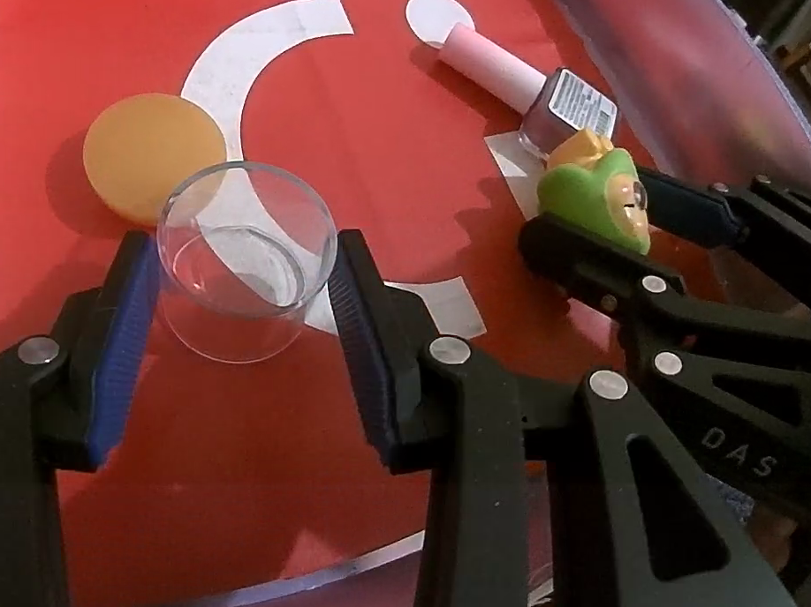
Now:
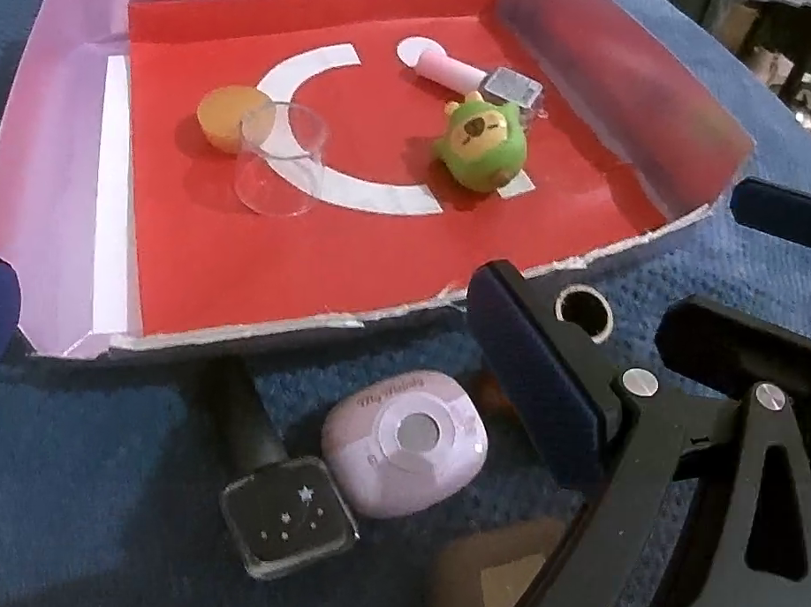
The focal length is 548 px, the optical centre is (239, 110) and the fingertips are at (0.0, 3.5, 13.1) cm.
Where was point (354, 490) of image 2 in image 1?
out of view
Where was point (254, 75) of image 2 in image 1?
[188, 49]
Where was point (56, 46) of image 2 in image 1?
out of view
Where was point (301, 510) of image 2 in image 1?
out of view
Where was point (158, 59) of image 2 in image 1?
[30, 15]
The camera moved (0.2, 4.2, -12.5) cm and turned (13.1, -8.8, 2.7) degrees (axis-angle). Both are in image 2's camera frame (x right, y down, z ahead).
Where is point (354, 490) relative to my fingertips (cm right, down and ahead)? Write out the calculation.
Match in image 1: out of view, so can't triangulate
Depth by eye ≈ 12.6 cm
Right of the camera ≈ 3.3 cm
Down from the camera ≈ 10.9 cm
Offset = (right, down, depth) − fingertips = (3.3, 10.9, 12.6) − (0.0, 3.5, 13.1) = (3.3, 7.4, -0.5) cm
Would closing now pinch that exact spot? no
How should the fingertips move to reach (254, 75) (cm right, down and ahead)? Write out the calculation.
Match in image 1: (188, 49)
Lens distortion: small
With the camera's turn undone = (188, 49) rotated by (-13.1, 8.8, -2.7) degrees = (273, 176)
Parallax in y = 176 − 75 = 101 px
Pixels from centre = 176 − 110 = 66 px
Depth = (focal length × move down − pixels from centre × move ahead) ÷ parallax = (548 × 4.2 − 66 × (-12.5)) ÷ 101 = (2301.6 − (-825)) ÷ 101 = 3126.6 ÷ 101 = 31.0 cm
Right of the camera = (x − centre x) × depth ÷ focal length = (254 − 239) × 31.0 ÷ 548 = 0.8 cm
Down from the camera = (y − centre y) × depth ÷ focal length = (75 − 110) × 31.0 ÷ 548 = -2.0 cm
Offset = (right, down, depth) − fingertips = (0.8, -2.0, 31.0) − (0.0, 3.5, 13.1) = (0.8, -5.5, 17.9) cm
Would closing now pinch that exact spot? no
